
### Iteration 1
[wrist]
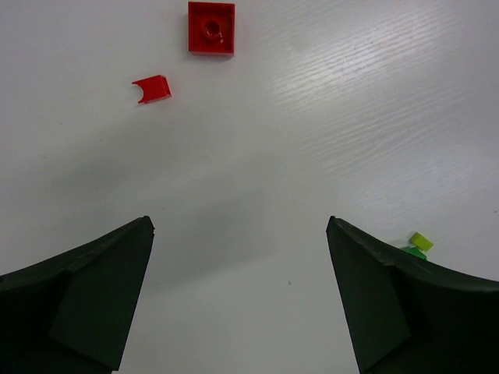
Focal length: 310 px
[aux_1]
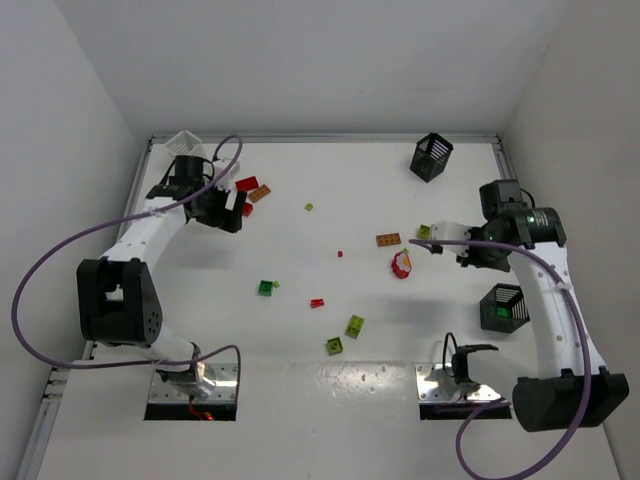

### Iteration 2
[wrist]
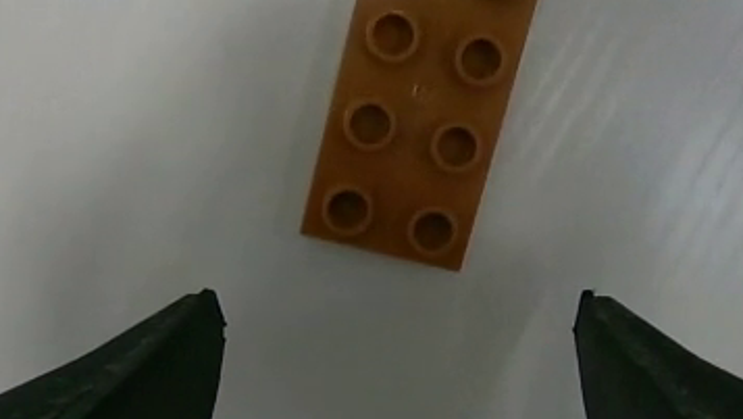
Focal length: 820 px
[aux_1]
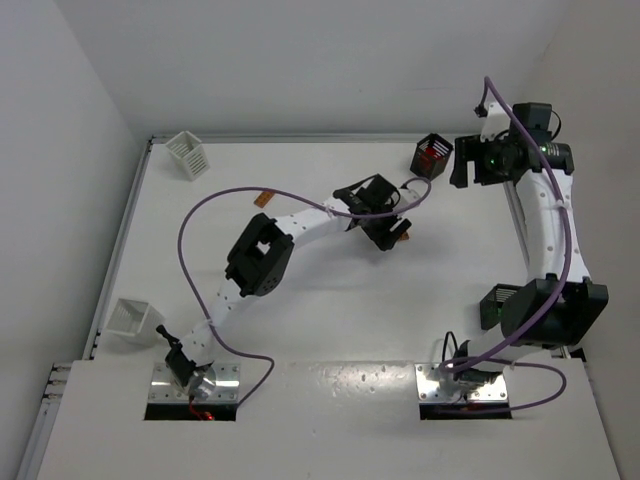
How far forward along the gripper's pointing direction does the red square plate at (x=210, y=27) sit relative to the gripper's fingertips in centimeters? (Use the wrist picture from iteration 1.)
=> It's 14.2 cm.
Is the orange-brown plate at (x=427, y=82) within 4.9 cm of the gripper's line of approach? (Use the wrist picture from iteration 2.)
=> yes
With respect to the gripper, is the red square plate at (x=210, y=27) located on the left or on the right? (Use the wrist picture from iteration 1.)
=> Left.
